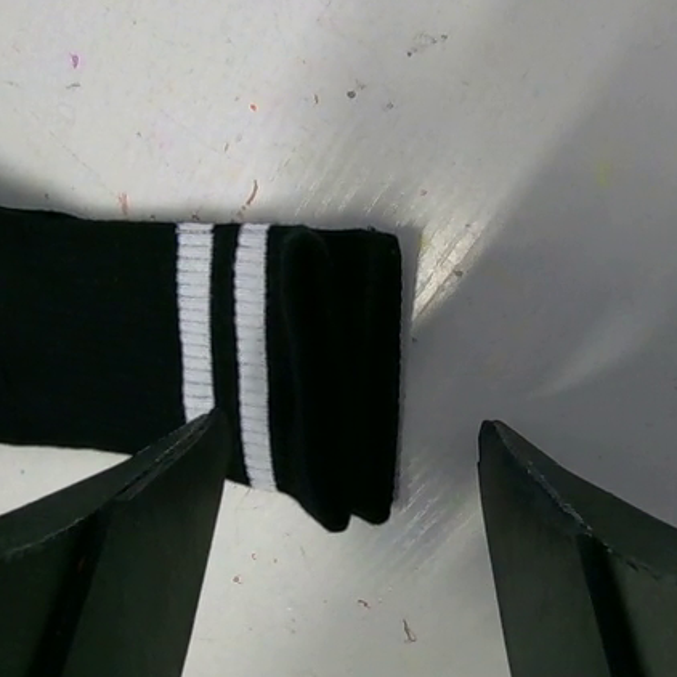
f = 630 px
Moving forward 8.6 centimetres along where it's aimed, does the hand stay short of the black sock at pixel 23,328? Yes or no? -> no
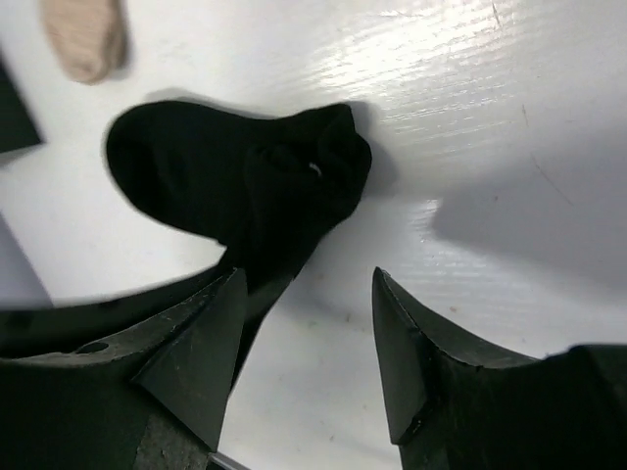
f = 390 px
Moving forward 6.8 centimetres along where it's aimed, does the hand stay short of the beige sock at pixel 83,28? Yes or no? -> yes
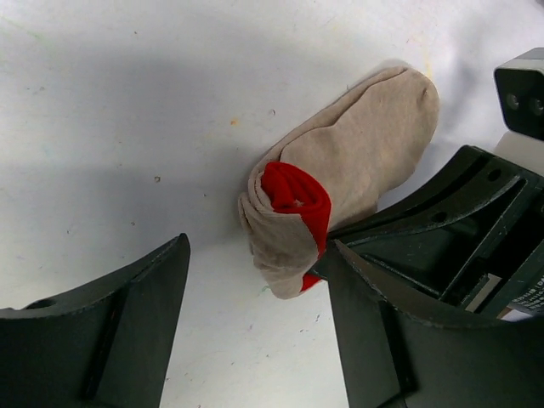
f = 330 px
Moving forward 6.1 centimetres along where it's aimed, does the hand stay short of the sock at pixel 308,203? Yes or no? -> no
